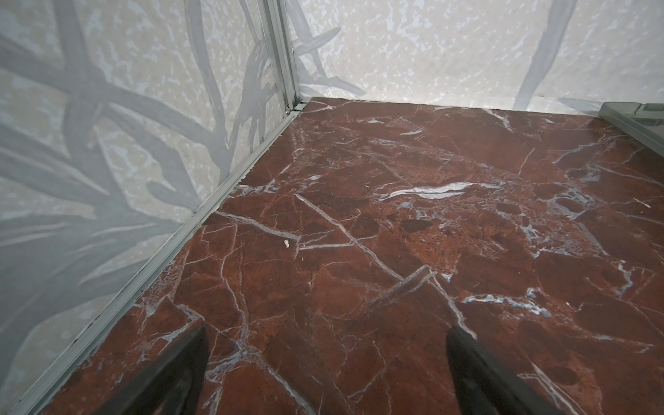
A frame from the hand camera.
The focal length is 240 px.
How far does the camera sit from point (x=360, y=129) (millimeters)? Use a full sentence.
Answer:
In this image, the depth of point (x=360, y=129) is roughly 344 mm.
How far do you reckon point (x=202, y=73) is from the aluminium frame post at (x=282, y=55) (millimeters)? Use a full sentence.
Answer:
In the real scene, point (x=202, y=73) and the aluminium frame post at (x=282, y=55) are separated by 158 mm, point to point.
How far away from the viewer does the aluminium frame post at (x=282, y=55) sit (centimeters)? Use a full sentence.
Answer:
In camera coordinates, the aluminium frame post at (x=282, y=55) has a depth of 41.3 cm.
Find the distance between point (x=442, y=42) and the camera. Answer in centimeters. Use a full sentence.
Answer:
From where the picture was taken, point (x=442, y=42) is about 34.9 cm away.
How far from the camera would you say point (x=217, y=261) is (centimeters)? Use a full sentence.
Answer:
The camera sees point (x=217, y=261) at a depth of 21.6 cm.
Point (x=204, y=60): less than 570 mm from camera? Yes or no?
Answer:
yes
